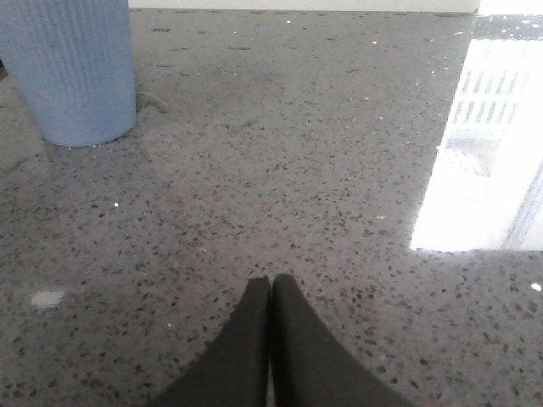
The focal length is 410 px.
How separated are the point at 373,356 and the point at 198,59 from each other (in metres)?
0.307

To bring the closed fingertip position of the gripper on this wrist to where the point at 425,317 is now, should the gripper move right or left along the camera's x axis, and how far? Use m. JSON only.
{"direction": "right", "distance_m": 0.055}

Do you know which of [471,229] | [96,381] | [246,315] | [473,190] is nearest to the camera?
[246,315]

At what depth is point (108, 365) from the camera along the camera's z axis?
13.8 centimetres

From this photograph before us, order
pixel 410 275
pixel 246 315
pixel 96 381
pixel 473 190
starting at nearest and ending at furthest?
pixel 246 315 → pixel 96 381 → pixel 410 275 → pixel 473 190

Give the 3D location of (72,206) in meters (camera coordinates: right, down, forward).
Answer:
(-0.099, 0.006, 0.204)

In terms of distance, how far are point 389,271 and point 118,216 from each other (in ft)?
0.416

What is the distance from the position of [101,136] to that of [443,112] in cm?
22.9

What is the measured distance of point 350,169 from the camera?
23.5 centimetres

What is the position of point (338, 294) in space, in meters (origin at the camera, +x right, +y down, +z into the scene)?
(0.025, 0.039, 0.163)

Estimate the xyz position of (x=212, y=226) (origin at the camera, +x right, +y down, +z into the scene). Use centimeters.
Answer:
(-2.9, 1.5, 19.3)

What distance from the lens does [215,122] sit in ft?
0.907

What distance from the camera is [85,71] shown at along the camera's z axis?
22.2 cm

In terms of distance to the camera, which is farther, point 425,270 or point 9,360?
point 425,270

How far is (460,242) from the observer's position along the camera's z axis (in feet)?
0.619

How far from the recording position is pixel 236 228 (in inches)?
7.59

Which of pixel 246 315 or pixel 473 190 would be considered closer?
pixel 246 315

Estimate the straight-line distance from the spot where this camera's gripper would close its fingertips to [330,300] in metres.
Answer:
0.049

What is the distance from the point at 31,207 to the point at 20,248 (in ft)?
0.096

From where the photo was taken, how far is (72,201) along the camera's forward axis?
0.681ft

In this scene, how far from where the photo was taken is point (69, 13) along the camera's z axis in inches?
7.87

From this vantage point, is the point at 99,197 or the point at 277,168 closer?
the point at 99,197

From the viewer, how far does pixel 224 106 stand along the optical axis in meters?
0.296

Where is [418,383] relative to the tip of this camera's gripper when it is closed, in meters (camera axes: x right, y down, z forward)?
(0.046, 0.029, 0.018)

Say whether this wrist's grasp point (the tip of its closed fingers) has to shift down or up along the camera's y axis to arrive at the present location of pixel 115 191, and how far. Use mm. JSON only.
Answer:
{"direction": "up", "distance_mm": 34}

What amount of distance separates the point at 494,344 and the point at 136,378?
12.2cm

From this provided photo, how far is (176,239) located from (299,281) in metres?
0.059
